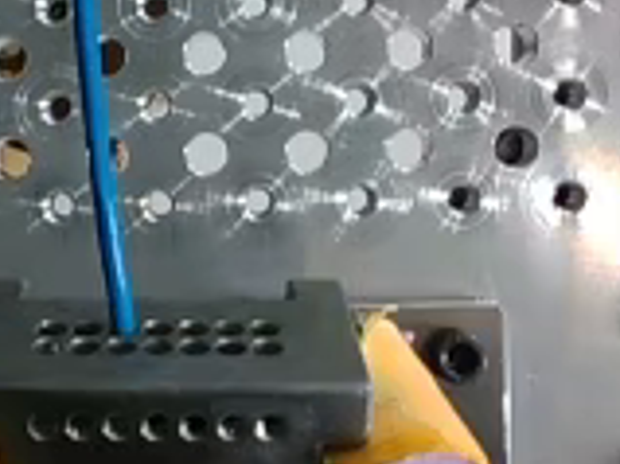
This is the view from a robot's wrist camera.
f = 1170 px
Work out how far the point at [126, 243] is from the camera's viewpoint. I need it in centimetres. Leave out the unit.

23.3

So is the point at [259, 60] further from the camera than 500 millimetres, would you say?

No

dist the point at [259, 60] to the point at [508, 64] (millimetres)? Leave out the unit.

48

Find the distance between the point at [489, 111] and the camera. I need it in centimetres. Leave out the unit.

23.6

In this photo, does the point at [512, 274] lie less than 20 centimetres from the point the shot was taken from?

No

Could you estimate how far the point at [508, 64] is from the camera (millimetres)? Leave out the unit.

235

